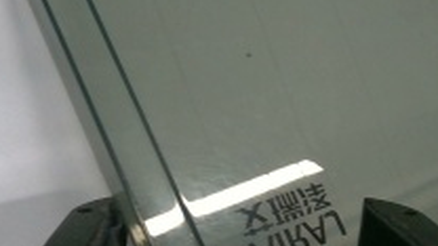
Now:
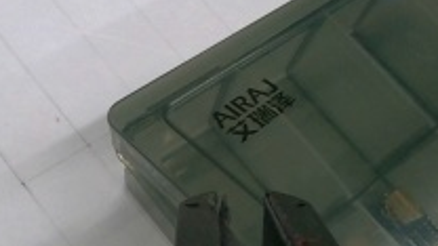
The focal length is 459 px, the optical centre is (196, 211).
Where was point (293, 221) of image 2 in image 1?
on the gripper
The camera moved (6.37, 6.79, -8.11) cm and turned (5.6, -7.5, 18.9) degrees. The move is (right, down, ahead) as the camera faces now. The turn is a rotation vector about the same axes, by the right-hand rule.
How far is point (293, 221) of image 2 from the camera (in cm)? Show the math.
Same point in image 1: it moves with the camera, so can't triangulate
Estimated depth ≈ 9.6 cm
